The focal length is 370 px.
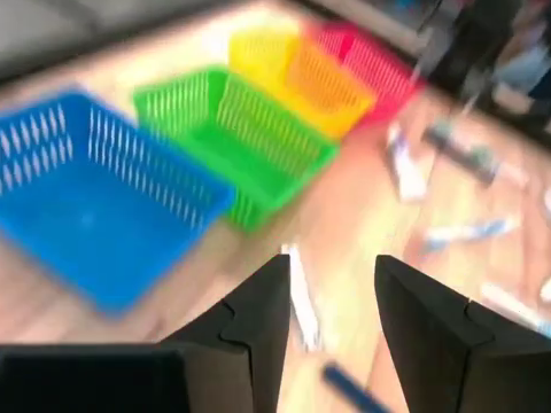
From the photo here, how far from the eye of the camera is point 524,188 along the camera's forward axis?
0.51 m

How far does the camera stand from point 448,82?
627 mm

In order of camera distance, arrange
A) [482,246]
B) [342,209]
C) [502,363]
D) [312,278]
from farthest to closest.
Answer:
1. [482,246]
2. [342,209]
3. [312,278]
4. [502,363]

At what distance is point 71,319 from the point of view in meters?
0.24

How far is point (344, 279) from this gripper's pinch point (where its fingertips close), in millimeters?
218

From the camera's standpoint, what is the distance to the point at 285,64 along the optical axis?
0.49 m

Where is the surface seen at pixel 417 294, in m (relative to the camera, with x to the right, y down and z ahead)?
(0.030, 0.018, 0.075)

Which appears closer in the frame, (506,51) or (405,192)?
(405,192)

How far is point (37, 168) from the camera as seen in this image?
0.948ft

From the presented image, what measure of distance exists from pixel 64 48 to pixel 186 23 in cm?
18.5

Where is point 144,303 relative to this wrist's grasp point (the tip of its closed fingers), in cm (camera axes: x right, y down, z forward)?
(-10.6, 4.6, 14.8)

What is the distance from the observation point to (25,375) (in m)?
0.04

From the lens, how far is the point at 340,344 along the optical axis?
0.28m

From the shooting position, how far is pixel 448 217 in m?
0.41

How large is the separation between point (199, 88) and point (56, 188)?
0.15m

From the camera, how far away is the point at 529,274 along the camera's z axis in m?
0.39

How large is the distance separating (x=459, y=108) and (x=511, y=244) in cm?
29.1

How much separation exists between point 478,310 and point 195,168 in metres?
0.23

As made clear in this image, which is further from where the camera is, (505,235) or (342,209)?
(505,235)

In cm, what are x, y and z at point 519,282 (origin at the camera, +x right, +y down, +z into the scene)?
(26.2, 8.2, 37.8)

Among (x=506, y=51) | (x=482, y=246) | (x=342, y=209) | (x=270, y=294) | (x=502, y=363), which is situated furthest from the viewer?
(x=506, y=51)

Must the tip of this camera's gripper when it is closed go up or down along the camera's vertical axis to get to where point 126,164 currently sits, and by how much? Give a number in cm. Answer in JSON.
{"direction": "up", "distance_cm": 5.3}

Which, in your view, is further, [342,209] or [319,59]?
[319,59]

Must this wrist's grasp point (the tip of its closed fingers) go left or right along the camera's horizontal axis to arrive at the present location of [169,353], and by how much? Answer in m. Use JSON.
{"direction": "left", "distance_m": 0.028}

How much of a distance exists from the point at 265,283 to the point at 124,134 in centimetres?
24.1

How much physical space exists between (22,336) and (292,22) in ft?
1.91

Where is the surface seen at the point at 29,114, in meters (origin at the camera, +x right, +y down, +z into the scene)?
(-0.168, -0.063, 0.266)
